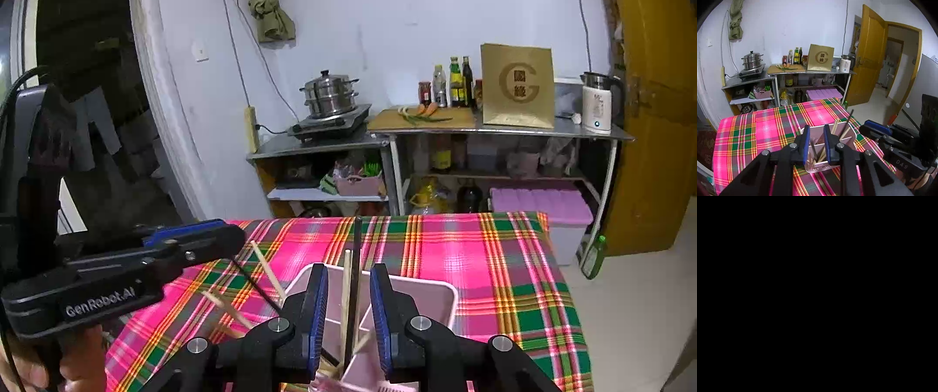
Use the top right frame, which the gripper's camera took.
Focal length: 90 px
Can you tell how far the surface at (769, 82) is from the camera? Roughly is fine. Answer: roughly 98 centimetres
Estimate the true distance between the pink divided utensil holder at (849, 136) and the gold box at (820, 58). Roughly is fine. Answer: roughly 94 centimetres
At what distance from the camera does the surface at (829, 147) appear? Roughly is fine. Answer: roughly 8 centimetres
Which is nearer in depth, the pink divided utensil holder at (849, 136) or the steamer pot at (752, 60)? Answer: the pink divided utensil holder
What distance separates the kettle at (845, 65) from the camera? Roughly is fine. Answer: roughly 112 centimetres
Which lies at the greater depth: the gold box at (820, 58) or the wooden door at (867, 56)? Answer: the wooden door
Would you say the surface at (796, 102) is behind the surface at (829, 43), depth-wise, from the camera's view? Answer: yes
